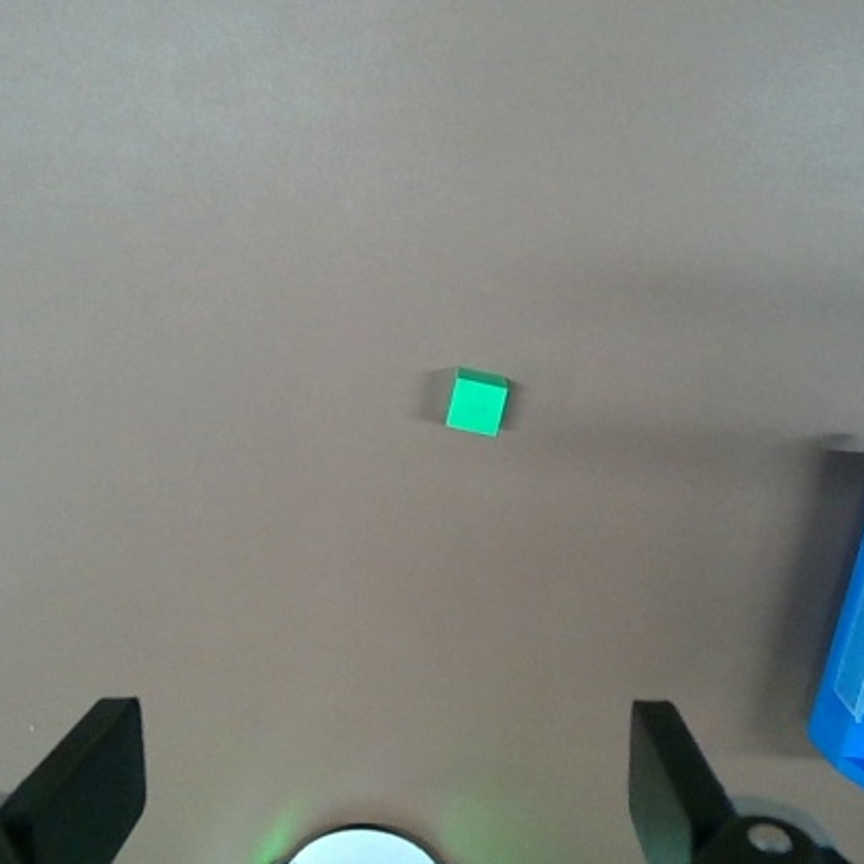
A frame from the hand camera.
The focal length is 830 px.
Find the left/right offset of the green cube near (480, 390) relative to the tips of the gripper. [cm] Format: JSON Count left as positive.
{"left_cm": -3.6}
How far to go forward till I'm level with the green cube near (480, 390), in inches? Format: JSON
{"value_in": 15.9}
